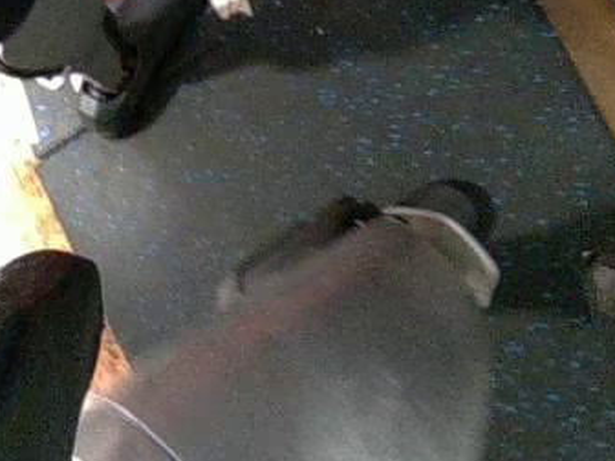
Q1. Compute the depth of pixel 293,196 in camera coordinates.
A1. About 66.1 cm.

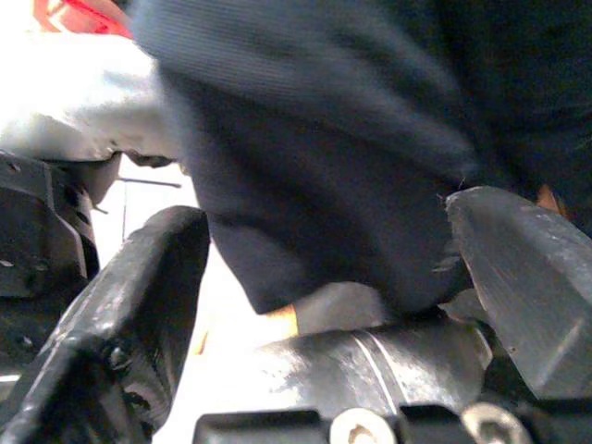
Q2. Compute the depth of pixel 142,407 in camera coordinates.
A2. About 6.4 cm.

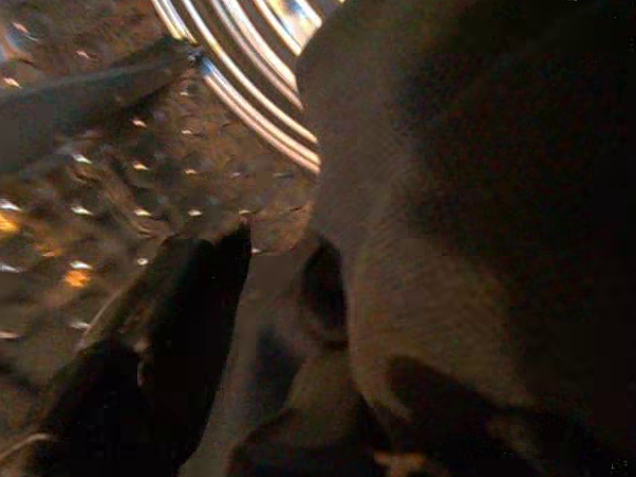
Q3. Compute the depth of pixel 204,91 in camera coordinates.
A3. About 42.4 cm.

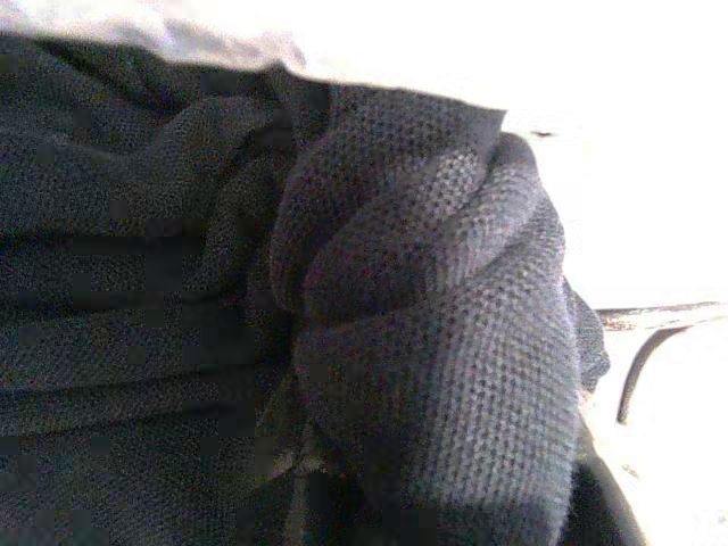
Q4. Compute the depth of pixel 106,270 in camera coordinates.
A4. About 7.3 cm.

